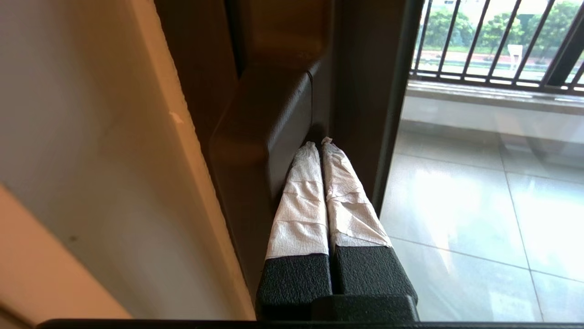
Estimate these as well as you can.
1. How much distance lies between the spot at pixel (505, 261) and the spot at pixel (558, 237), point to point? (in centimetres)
Just about 32.1 centimetres.
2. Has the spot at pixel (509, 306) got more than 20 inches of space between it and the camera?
yes
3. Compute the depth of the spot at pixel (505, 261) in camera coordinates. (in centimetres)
It's 125.7 centimetres away.
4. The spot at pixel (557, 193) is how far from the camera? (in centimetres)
It's roughly 152.9 centimetres from the lens.
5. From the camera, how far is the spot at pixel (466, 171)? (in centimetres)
I'd estimate 168.8 centimetres.
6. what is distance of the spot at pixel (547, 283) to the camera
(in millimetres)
Roughly 1180 millimetres.
